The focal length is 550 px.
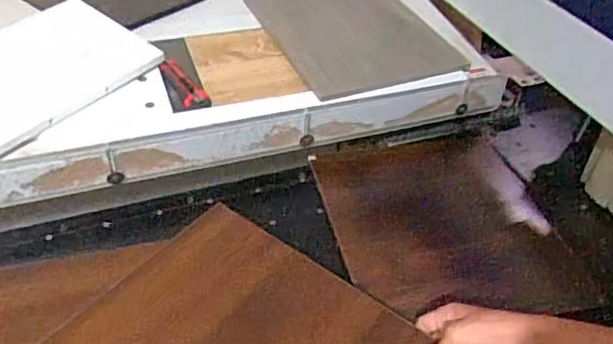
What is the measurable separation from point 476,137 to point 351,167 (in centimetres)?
28.1

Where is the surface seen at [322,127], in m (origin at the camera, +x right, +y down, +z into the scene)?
(0.026, -0.073, 0.887)

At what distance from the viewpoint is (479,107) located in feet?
3.375

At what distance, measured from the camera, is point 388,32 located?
0.986m

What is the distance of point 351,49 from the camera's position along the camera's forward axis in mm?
972

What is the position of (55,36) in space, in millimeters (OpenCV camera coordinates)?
(-395, -213, 858)

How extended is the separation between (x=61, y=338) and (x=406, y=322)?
401 millimetres

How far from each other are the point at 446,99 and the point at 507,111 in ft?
0.692

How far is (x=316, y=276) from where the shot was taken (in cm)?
70.1

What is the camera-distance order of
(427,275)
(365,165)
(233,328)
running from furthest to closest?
(365,165) > (427,275) > (233,328)

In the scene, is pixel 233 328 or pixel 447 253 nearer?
pixel 233 328

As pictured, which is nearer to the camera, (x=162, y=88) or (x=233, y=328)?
(x=233, y=328)

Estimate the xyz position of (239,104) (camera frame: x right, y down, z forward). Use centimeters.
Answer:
(-10.4, -10.5, 84.2)

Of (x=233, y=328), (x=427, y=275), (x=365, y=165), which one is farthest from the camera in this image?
(x=365, y=165)

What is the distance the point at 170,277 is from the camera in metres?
0.675

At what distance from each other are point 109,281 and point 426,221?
490mm

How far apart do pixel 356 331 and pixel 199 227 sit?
9.84 inches

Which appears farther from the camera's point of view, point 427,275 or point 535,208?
point 535,208

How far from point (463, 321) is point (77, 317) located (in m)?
0.441

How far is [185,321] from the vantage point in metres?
0.647

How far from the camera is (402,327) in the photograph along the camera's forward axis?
656mm

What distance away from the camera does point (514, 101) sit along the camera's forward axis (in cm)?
112.1

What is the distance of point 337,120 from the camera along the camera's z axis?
892mm
